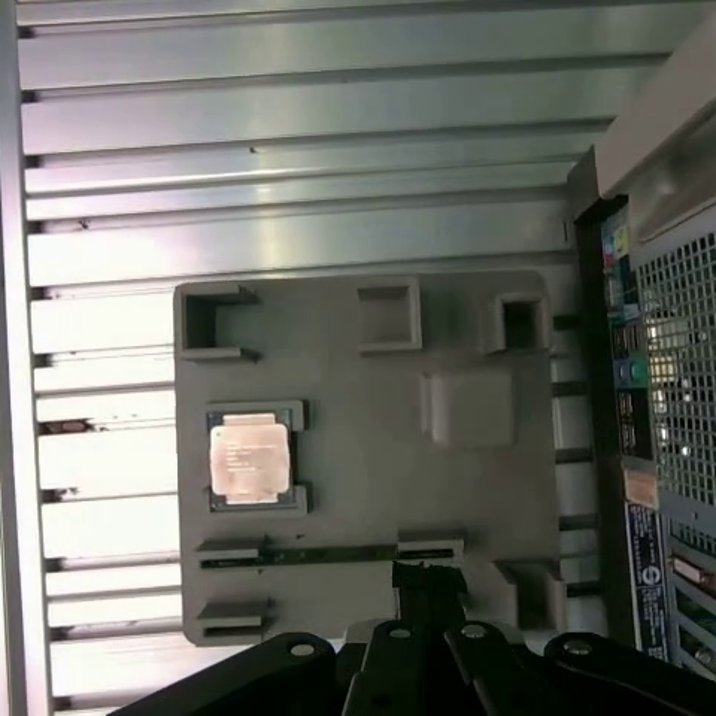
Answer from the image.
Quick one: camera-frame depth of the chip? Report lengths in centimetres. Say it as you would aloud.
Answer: thirty-two centimetres
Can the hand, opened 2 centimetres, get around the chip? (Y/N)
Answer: N
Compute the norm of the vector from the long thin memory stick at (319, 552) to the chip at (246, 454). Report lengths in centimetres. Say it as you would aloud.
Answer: seven centimetres
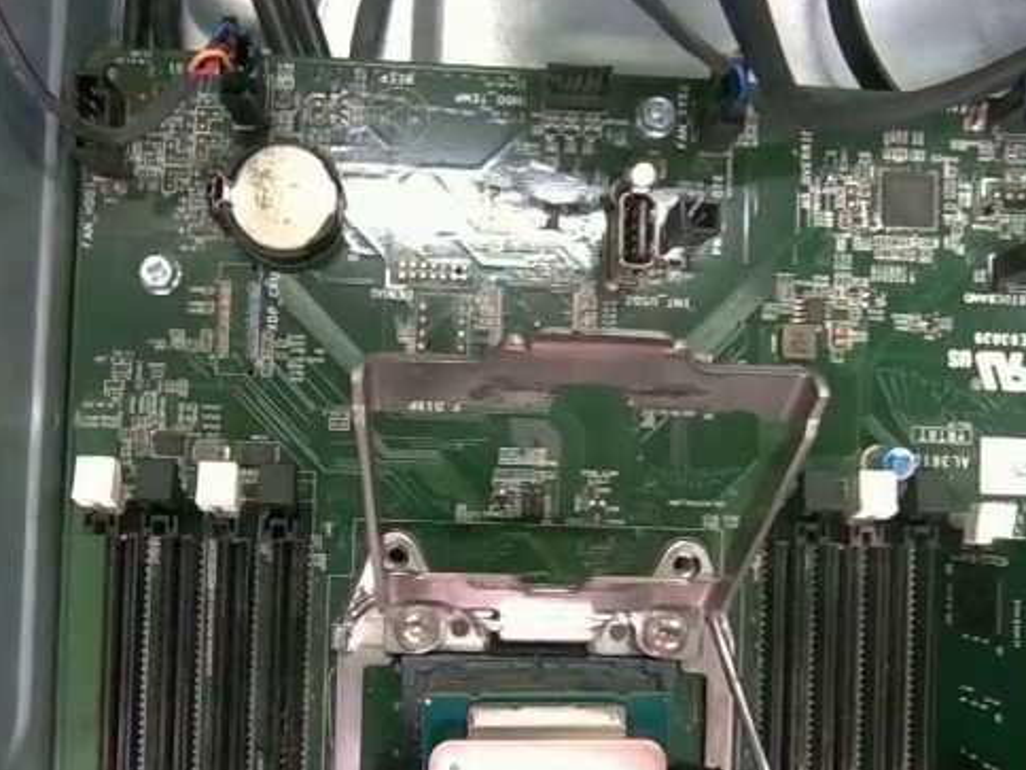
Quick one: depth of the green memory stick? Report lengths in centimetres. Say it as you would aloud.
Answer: fourteen centimetres
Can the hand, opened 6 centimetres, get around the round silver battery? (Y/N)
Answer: Y
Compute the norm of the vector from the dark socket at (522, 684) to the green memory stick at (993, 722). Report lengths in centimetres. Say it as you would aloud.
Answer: eight centimetres
